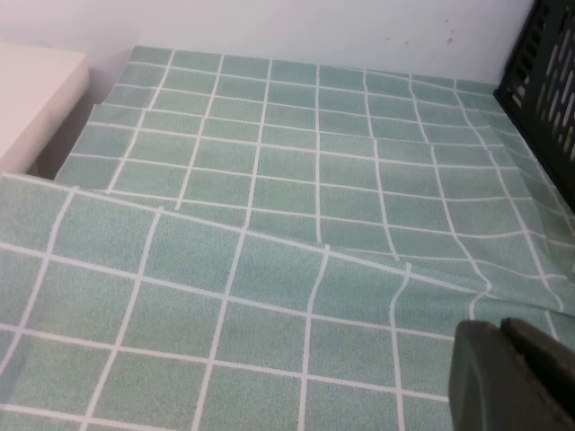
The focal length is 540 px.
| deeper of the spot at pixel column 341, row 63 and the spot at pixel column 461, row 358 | the spot at pixel column 341, row 63 |
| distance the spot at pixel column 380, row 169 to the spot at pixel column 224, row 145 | 5.0 inches |
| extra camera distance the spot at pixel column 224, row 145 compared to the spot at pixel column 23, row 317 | 6.5 inches |
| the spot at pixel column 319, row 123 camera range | 19.1 inches |
